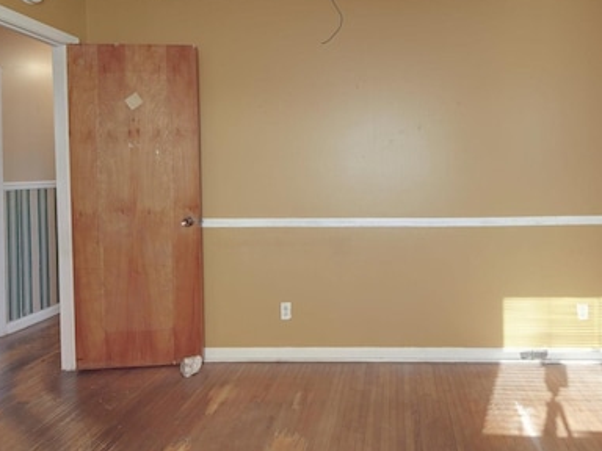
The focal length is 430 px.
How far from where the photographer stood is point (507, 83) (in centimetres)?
257

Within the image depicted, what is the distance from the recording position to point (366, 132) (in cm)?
283

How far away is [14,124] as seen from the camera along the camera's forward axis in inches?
164

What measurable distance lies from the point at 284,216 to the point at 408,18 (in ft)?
5.27

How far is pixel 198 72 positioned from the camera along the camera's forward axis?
9.90ft

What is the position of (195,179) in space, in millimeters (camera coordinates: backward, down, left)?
(-3011, -329, 672)

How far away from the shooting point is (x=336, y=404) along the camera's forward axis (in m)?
2.50

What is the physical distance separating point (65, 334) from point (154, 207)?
1016 mm

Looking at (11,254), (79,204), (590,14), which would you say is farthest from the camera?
(11,254)

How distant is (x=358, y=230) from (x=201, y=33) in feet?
5.73

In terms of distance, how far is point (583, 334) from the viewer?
2.64 m

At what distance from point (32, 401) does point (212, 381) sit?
966 millimetres

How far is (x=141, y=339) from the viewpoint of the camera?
10.4 ft

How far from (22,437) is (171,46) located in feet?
7.54

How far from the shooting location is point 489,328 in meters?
2.78

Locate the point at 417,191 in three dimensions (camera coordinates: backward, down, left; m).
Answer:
(-2.80, -0.23, -0.81)

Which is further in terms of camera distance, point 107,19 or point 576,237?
point 107,19

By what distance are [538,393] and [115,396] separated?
2.45 metres

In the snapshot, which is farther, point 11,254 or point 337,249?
point 11,254

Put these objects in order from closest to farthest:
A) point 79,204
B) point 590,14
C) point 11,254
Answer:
1. point 590,14
2. point 79,204
3. point 11,254

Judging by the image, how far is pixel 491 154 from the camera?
2657mm

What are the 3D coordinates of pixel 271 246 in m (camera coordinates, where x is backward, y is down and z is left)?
(-3.06, 0.13, 0.17)

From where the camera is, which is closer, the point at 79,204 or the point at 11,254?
the point at 79,204
